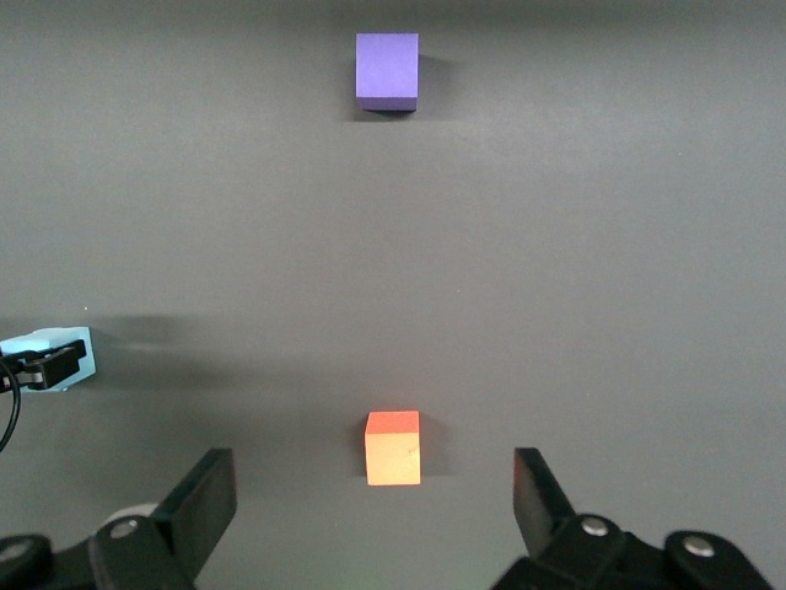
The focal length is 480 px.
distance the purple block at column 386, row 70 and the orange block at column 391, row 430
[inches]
Estimated: 15.1 inches.
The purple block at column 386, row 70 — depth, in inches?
Maybe 18.5 inches.
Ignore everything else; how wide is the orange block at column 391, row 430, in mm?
About 59 millimetres across.
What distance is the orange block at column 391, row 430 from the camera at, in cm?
I'd say 54.2 centimetres.
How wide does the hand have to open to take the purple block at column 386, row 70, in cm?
roughly 6.0 centimetres
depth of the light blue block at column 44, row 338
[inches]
The camera is 20.7 inches from the light blue block at column 44, row 338.
